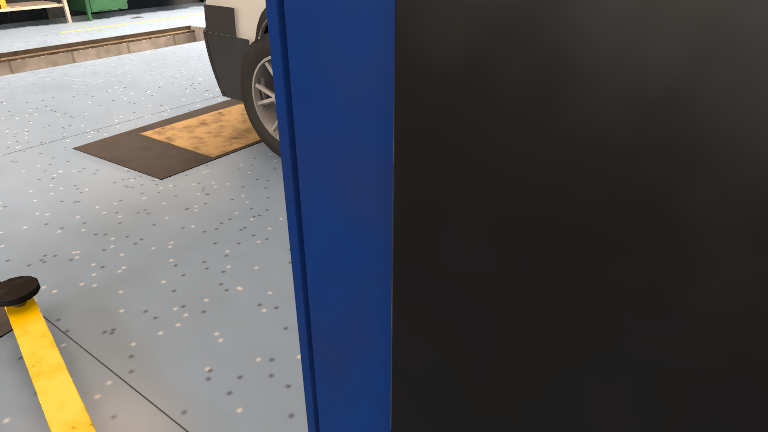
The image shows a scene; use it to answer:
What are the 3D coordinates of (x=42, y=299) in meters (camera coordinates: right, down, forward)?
(-1.060, 0.259, 1.623)

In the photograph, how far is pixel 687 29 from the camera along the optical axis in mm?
108

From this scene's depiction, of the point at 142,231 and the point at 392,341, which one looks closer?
the point at 392,341

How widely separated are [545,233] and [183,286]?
170.0 cm

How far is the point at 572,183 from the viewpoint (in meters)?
0.135

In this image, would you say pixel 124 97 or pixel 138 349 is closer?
pixel 138 349

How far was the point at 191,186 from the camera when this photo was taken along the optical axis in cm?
234.7

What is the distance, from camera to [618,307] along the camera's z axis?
14.1 cm

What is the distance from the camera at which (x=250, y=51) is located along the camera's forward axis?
2423 millimetres

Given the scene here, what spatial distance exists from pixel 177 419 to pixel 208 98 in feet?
9.170

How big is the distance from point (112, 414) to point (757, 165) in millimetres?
1420

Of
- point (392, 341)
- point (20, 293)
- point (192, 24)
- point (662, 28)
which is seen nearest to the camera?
point (662, 28)

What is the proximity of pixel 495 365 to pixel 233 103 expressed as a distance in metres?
3.549

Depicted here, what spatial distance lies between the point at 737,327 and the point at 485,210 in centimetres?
6.8

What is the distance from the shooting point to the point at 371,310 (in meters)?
0.236

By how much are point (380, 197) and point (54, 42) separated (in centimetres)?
649.7

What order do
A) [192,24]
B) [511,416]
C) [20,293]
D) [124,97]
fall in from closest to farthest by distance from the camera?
[511,416], [20,293], [124,97], [192,24]

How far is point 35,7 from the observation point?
6.266m

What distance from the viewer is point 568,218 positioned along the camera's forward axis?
140mm

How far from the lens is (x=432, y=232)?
0.558ft

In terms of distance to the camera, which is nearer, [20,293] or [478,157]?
[478,157]

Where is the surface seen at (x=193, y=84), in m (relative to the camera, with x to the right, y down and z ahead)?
(-1.432, -0.989, 3.929)

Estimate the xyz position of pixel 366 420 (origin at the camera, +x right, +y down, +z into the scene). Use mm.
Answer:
(-9, 107, 273)
